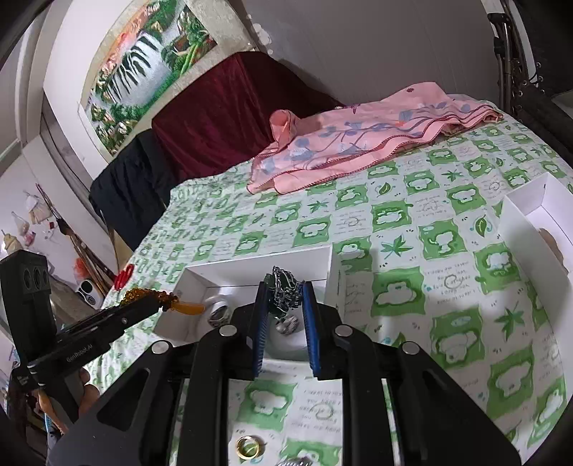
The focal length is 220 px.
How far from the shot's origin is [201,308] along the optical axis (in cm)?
22.7

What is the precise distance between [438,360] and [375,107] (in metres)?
0.591

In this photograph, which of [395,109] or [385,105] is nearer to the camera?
[395,109]

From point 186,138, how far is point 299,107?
0.352m

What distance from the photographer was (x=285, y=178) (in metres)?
0.349

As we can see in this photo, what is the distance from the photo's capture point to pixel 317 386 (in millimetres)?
134

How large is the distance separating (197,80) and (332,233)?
53.9cm

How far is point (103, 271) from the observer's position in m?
1.957

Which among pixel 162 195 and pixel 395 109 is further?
pixel 162 195

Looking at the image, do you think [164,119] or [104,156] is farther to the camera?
[104,156]

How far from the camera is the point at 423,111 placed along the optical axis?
0.314 metres

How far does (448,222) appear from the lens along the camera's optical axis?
0.174 m

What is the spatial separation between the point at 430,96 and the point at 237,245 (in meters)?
0.578

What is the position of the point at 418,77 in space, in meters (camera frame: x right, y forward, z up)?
(0.400, 0.437, 0.467)

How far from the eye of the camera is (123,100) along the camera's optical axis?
0.688 meters

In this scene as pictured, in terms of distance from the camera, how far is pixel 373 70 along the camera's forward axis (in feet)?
1.564

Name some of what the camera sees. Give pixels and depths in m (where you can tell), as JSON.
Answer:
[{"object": "gold ring", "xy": [248, 447]}, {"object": "green-and-white patterned cloth", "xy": [394, 286], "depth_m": 0.164}, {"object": "tangled metal chain", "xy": [285, 290]}]

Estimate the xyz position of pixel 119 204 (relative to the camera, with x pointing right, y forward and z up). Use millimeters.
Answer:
(-760, 803, 141)
